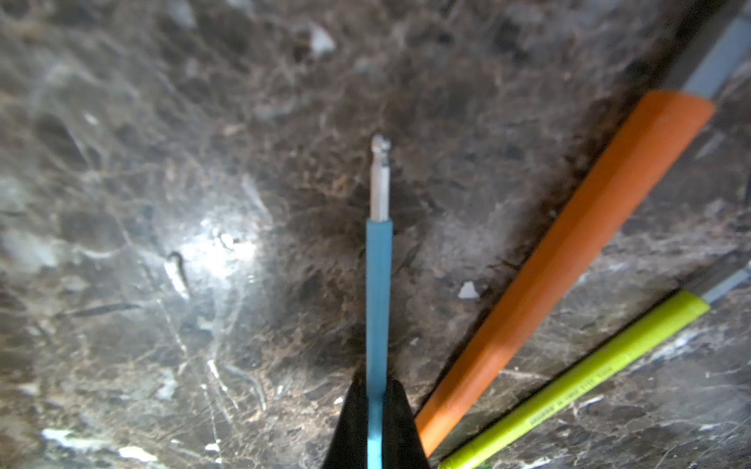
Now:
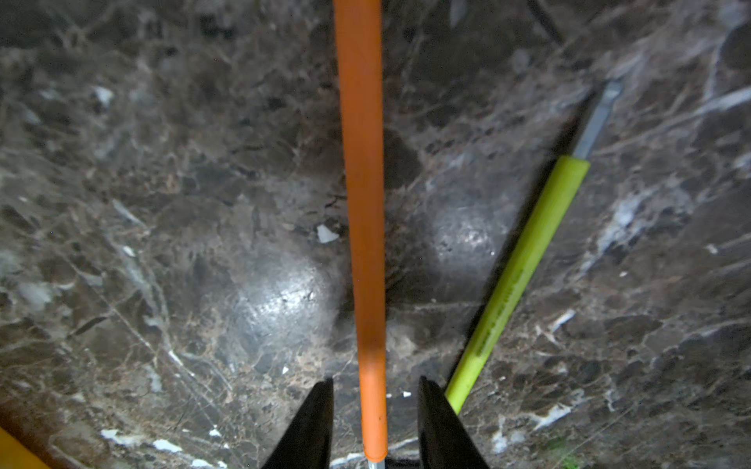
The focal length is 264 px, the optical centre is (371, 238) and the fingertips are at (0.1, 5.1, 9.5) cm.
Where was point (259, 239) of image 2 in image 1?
[400, 276]
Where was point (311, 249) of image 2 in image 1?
[445, 300]
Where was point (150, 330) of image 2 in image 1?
[197, 334]
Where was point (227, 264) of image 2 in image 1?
[347, 289]
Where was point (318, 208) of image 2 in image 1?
[478, 266]
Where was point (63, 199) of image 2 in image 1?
[165, 145]
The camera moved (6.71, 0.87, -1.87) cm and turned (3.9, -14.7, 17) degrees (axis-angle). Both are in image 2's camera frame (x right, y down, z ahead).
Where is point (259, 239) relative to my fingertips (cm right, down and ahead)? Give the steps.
Match in image 1: (400, 276)
Lens distortion: small
With the camera's turn undone = (400, 276) rotated by (-3.9, 14.7, -17) degrees = (486, 276)
Disparity in x = 486 - 259 = 227 px
Pixels from centre = 486 - 371 = 115 px
Depth = (focal length * move right - pixels from centre * move ahead) / disparity = (264 * 6.71 - 115 * (-1.87)) / 227 = (1771.44 - (-215.05)) / 227 = 1986.49 / 227 = 8.8 cm
Right of the camera = (x - centre x) * depth / focal length = (259 - 371) * 8.8 / 264 = -3.7 cm
Down from the camera = (y - centre y) * depth / focal length = (239 - 238) * 8.8 / 264 = 0.0 cm
Offset = (right, down, depth) - fingertips = (-3.7, 0.0, 8.8) - (0.1, 5.1, 9.5) = (-3.8, -5.1, -0.7) cm
Between the fingers? no
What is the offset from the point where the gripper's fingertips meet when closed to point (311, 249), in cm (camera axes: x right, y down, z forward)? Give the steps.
Match in image 1: (445, 300)
Lens distortion: small
With the camera's turn undone = (445, 300) rotated by (-3.9, 14.7, -17) degrees = (548, 289)
Disparity in x = 548 - 311 = 237 px
Pixels from centre = 548 - 371 = 177 px
Depth = (focal length * move right - pixels from centre * move ahead) / disparity = (264 * 6.71 - 177 * (-1.87)) / 237 = (1771.44 - (-330.99)) / 237 = 2102.43 / 237 = 8.9 cm
Right of the camera = (x - centre x) * depth / focal length = (311 - 371) * 8.9 / 264 = -2.0 cm
Down from the camera = (y - centre y) * depth / focal length = (249 - 238) * 8.9 / 264 = 0.4 cm
Offset = (right, down, depth) - fingertips = (-2.0, 0.4, 8.9) - (0.1, 5.1, 9.5) = (-2.1, -4.7, -0.6) cm
Between the fingers? no
